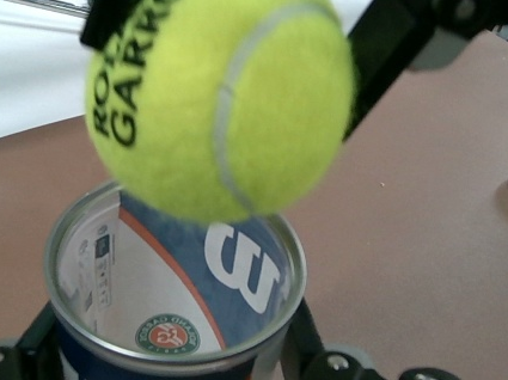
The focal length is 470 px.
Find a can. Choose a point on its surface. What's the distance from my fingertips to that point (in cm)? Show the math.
Where the fingertips would meet: at (179, 332), depth ≈ 16.4 cm
Can: at (173, 310), depth ≈ 18.9 cm
Forward = object depth - fingertip depth = 18.9 - 16.4 = 2.5 cm
Right of the fingertips ≈ -0.4 cm
Down from the fingertips ≈ 0.0 cm
Straight-line distance = sqrt(forward^2 + right^2 + down^2) = sqrt(2.5^2 + (-0.4)^2 + 0.0^2) = 2.5 cm
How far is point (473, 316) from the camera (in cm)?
39.7
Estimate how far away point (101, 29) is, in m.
0.12
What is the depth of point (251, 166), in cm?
11.5
